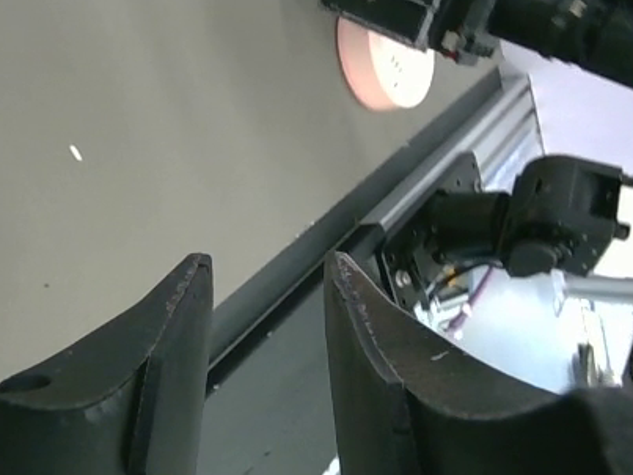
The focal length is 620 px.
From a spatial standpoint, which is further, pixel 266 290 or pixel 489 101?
pixel 489 101

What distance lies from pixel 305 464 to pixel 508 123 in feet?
1.54

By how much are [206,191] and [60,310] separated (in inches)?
4.35

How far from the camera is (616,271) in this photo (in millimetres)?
472

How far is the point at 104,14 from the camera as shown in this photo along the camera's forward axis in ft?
0.97

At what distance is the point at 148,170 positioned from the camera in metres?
0.32

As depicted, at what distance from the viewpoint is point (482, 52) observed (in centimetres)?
38.8

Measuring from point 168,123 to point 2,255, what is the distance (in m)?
0.12

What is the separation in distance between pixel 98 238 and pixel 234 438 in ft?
0.50

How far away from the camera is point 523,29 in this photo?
0.35 m

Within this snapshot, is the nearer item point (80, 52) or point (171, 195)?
point (80, 52)

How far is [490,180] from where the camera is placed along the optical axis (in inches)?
26.88

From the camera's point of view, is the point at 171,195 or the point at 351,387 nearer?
the point at 351,387

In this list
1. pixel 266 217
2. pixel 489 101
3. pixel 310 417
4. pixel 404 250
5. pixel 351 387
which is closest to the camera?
pixel 351 387

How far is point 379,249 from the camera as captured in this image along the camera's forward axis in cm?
49.4

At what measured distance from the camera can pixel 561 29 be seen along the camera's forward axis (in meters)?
0.34

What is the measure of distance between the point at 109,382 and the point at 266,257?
32.6 centimetres

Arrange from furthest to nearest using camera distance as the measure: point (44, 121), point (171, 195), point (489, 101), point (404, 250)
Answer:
point (489, 101)
point (404, 250)
point (171, 195)
point (44, 121)

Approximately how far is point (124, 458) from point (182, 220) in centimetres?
29.0

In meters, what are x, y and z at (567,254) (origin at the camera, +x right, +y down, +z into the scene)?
(0.178, 0.011, 0.455)

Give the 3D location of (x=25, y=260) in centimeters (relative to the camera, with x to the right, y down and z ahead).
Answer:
(-13.2, 1.1, 26.9)

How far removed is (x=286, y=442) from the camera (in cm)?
41.3

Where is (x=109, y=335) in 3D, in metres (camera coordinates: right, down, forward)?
(-0.032, 0.015, 0.092)
